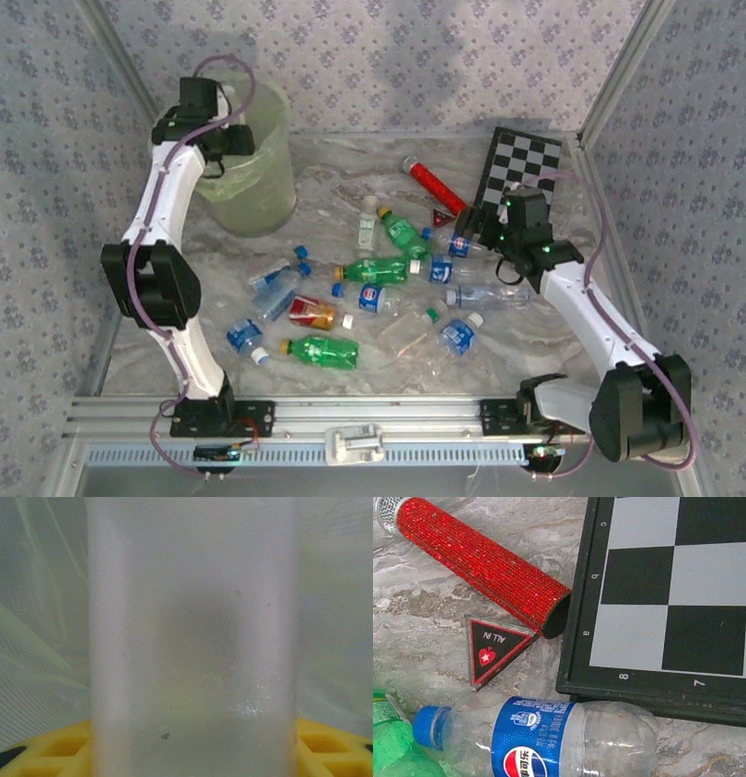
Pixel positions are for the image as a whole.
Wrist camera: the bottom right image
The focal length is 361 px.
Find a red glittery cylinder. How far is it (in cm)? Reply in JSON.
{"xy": [477, 563], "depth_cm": 27.5}
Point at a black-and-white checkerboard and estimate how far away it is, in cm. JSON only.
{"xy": [693, 569], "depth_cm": 20.9}
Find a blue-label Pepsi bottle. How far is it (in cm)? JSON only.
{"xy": [545, 753], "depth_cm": 19.3}
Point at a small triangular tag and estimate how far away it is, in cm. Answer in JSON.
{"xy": [495, 646], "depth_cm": 28.5}
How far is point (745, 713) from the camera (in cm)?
18.1
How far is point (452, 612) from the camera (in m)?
0.321
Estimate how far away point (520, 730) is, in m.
0.202
